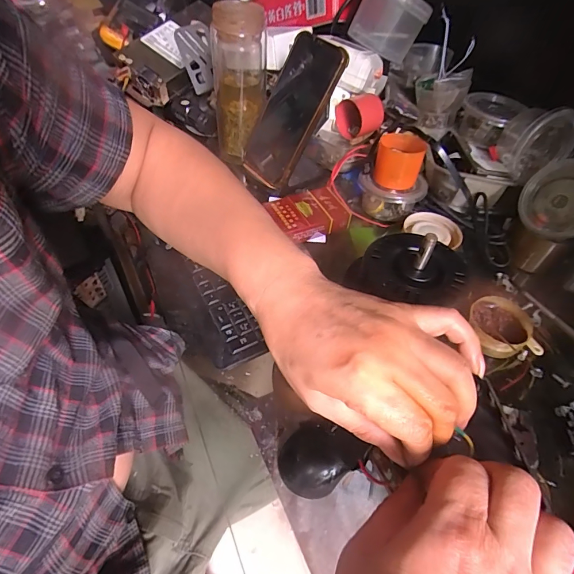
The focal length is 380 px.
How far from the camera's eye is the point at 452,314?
0.244m

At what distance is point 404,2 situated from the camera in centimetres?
45.3

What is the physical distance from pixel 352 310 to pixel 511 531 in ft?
0.443

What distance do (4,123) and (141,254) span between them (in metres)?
0.922

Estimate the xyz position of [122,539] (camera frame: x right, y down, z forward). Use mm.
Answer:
(-174, 267, 404)

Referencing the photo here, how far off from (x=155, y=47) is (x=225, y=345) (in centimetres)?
52.1

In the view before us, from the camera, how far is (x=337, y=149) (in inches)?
19.28

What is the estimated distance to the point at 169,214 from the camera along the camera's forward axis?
33.8 centimetres

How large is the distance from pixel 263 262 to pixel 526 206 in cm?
31.0

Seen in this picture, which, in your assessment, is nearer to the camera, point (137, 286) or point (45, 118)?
point (45, 118)

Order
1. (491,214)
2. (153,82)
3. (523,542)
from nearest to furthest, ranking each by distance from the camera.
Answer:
(523,542) < (491,214) < (153,82)

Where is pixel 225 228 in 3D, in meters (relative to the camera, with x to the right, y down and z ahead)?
(-0.048, -0.046, 0.302)

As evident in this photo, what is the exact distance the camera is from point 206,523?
0.479 m

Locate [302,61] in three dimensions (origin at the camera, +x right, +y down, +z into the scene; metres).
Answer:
(0.020, -0.290, 0.491)

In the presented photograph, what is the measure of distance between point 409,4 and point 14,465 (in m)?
0.596

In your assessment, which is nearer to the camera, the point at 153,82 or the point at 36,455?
the point at 36,455

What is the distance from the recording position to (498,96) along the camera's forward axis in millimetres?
473

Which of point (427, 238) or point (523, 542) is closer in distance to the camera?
point (523, 542)

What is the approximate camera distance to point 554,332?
15.70 inches

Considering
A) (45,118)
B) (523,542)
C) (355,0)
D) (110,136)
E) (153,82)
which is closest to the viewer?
(523,542)

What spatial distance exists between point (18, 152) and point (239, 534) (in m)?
0.957

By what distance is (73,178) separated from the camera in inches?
11.68

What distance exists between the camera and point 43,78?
0.252 meters
